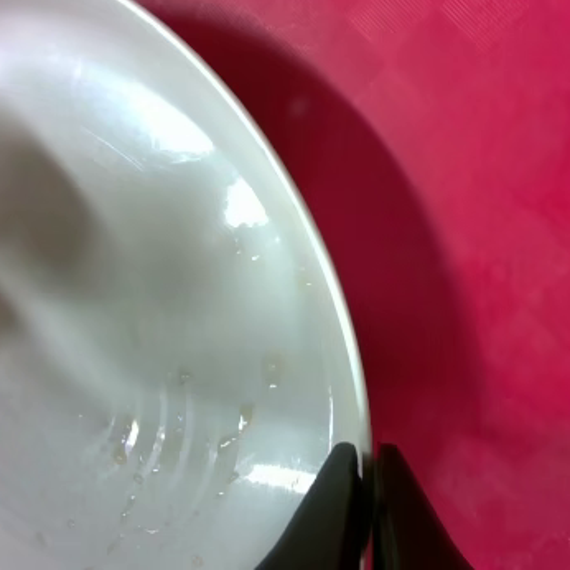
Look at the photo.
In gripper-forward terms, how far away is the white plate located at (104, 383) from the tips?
I'd say 31 mm.
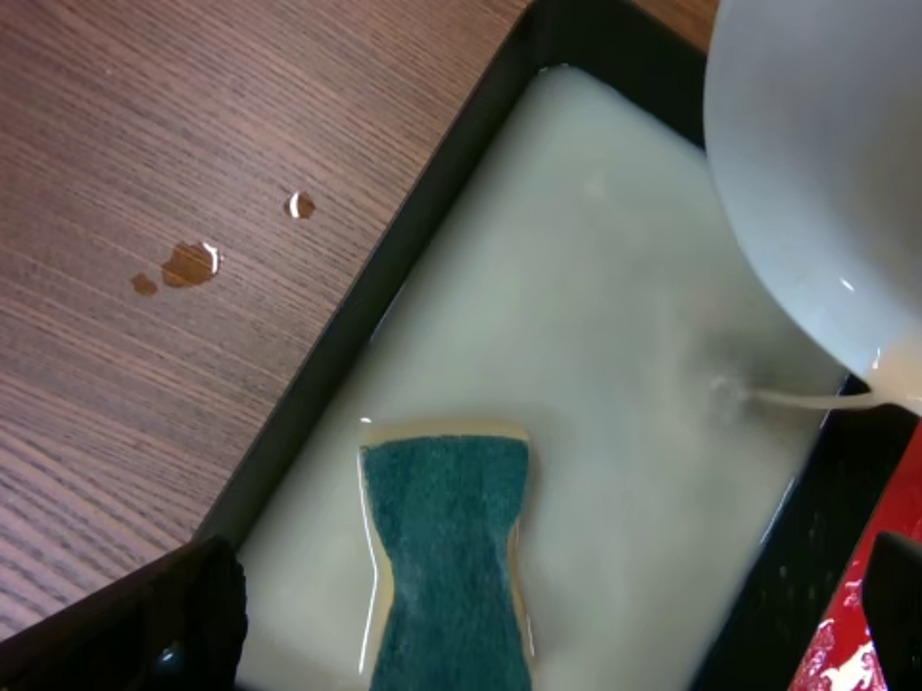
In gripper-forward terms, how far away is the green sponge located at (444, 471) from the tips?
I'd say 88 mm.
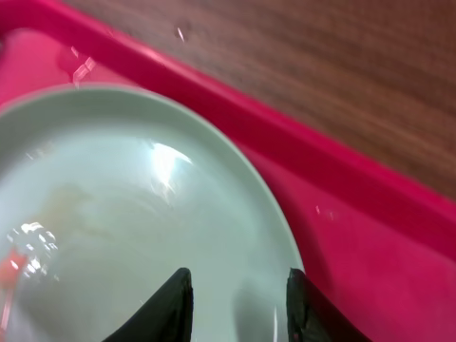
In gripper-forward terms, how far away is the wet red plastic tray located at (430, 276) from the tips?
I'd say 12 mm.
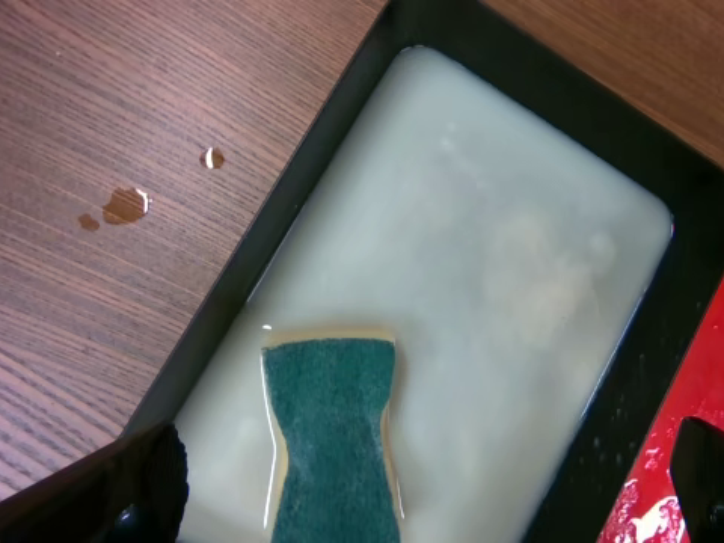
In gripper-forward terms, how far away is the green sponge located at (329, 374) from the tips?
I'd say 87 mm.
